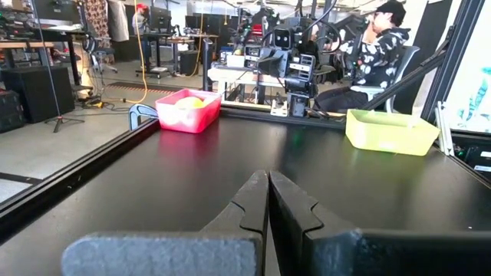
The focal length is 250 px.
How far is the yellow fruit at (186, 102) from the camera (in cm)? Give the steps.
Physical span ~ 7.5 cm
Endpoints: (176, 102), (202, 102)
Span in the image = 202 - 176 = 26 px
Distance from the camera = focal length * physical span / span in the image = 250 * 7.5 / 26 = 72.1 cm
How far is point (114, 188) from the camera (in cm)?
38.5
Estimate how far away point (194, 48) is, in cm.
522.4
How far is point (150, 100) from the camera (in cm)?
368.1
